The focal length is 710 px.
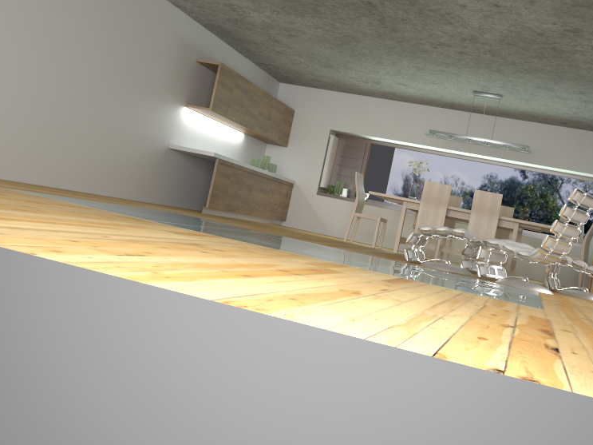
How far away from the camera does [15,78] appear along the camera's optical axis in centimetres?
653

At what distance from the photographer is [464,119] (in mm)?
11367

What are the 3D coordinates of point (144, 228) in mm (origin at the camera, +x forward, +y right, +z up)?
(3784, -797, -32)

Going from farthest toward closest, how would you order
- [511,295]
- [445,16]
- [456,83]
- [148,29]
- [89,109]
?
1. [456,83]
2. [148,29]
3. [89,109]
4. [445,16]
5. [511,295]

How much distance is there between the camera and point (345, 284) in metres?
2.87

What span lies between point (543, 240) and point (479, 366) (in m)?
5.09

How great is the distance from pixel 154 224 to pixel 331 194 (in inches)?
312

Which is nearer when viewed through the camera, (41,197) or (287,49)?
(41,197)

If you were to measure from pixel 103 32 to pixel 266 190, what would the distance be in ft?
13.8

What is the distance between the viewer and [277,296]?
201 centimetres

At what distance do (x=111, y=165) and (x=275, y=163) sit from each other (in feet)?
14.8

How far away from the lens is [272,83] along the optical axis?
12.1 metres

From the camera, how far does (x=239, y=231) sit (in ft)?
19.8

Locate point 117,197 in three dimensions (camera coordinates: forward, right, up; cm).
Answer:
(847, -210, 30)

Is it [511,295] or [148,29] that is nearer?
[511,295]

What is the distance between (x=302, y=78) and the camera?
11.6 metres

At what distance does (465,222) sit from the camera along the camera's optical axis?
10.2m

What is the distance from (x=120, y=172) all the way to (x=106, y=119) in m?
0.73

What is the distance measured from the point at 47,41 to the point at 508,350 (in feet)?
20.0

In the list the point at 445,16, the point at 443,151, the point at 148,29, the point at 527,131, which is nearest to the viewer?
the point at 445,16

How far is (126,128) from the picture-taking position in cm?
832

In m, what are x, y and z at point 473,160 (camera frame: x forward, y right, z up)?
(11.67, 2.97, 1.04)

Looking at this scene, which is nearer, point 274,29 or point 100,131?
point 100,131
